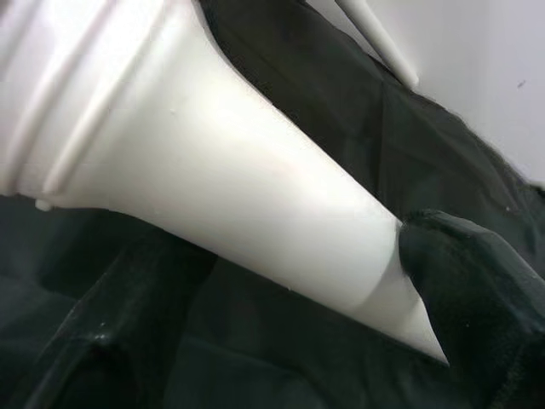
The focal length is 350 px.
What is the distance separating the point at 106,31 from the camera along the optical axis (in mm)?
52

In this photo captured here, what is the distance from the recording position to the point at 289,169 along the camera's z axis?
0.238 feet

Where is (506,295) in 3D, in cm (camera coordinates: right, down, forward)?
(4.0, 1.6, 6.0)

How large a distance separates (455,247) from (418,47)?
1.890ft

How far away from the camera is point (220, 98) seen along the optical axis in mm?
64

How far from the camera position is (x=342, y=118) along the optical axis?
31.8cm

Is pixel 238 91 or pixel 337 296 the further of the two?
pixel 337 296

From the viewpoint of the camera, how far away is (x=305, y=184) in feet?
0.248

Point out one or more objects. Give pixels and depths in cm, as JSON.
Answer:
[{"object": "ribbed collar", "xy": [52, 103], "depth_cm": 5.2}]

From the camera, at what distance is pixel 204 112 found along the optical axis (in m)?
0.061

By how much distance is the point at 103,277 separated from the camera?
2.46 inches

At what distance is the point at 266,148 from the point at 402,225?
0.141 ft

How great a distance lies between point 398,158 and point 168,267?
0.305m

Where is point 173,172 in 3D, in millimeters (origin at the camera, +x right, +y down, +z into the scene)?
(-18, -6, 62)

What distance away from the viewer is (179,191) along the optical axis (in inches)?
2.52
